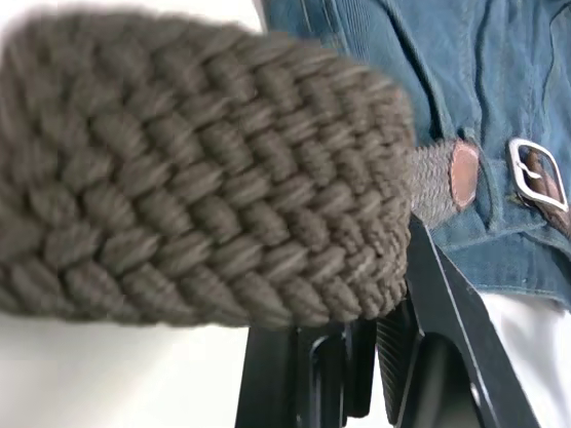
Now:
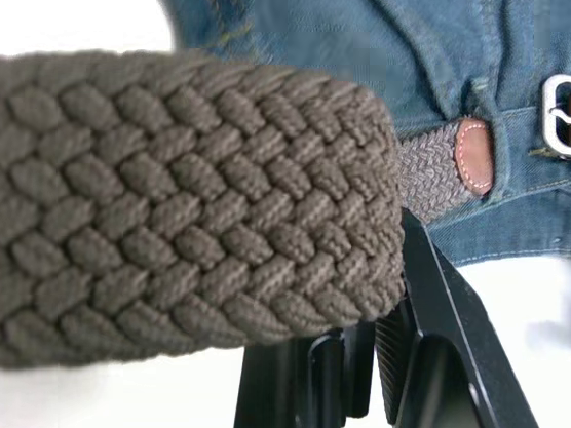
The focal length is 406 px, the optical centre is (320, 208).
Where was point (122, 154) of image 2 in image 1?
moved
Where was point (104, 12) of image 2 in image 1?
out of view
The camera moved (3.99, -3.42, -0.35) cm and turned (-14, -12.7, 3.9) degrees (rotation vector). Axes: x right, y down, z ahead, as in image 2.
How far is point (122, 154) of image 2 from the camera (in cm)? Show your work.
Match in image 1: it moved, so can't triangulate
Estimated depth ≈ 5.3 cm
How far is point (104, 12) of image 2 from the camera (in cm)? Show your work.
Match in image 1: out of view, so can't triangulate
Estimated depth ≈ 10.4 cm
